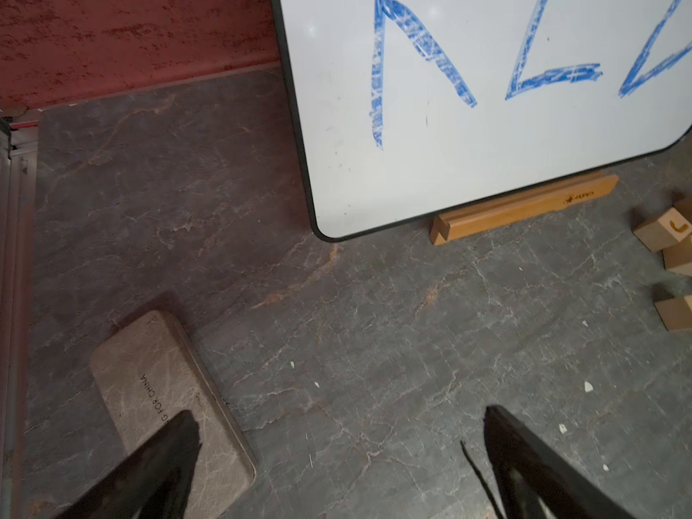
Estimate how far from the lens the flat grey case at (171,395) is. 0.233m
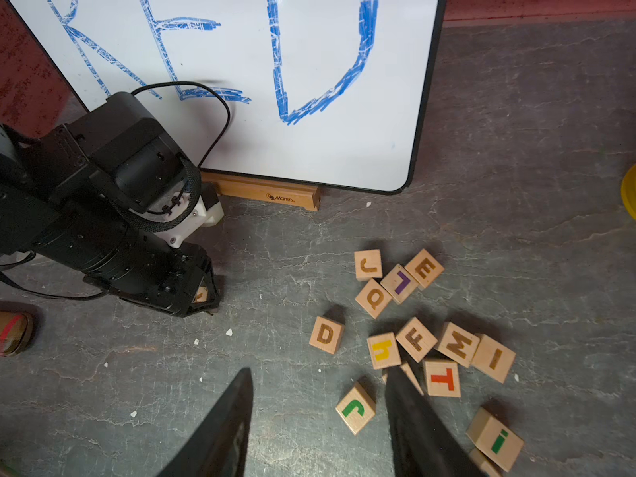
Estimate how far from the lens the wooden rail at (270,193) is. 0.327m
